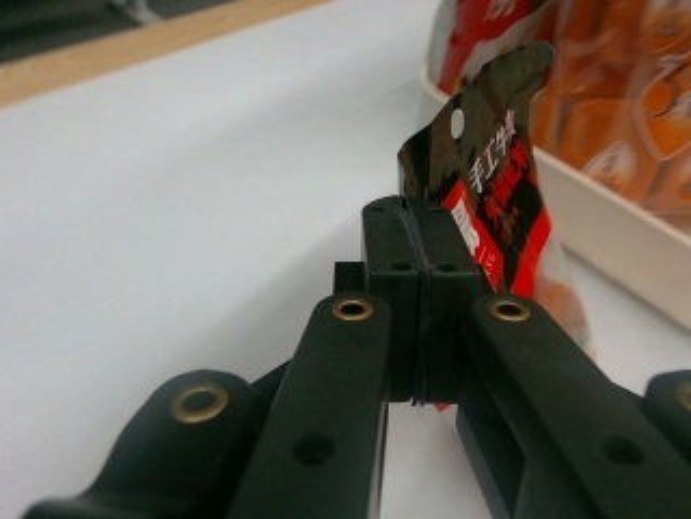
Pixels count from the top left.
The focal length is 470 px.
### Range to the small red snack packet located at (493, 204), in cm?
about 13.6 centimeters

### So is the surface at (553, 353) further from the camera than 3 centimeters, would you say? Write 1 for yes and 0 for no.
1

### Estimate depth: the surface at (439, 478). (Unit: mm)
about 178 millimeters

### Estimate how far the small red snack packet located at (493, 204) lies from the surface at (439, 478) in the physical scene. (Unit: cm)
about 11.0 centimeters

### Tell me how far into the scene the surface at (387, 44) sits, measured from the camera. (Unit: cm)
about 39.7 centimeters

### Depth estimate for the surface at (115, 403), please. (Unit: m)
about 0.182 meters

